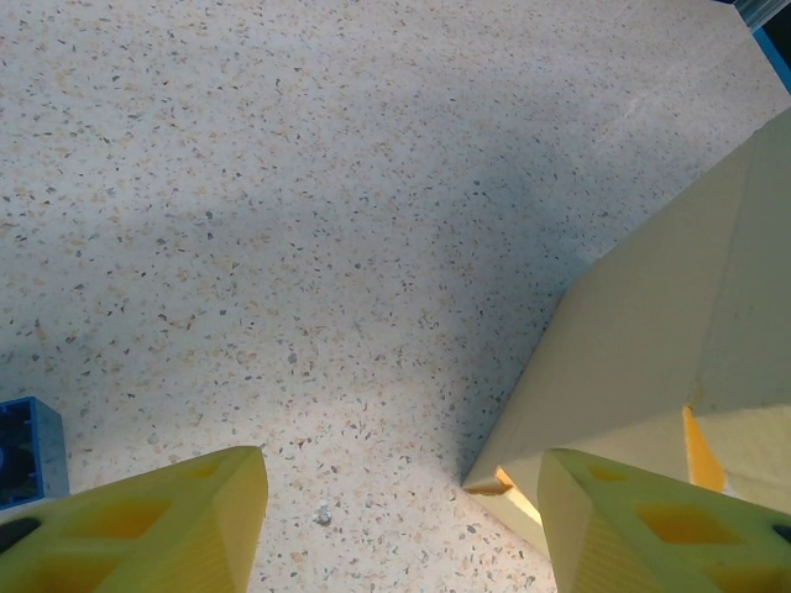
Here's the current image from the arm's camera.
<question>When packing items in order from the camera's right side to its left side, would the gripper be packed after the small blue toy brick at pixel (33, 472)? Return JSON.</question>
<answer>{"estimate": "no"}</answer>
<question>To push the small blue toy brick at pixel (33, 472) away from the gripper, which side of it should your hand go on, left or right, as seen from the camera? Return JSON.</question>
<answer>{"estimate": "right"}</answer>
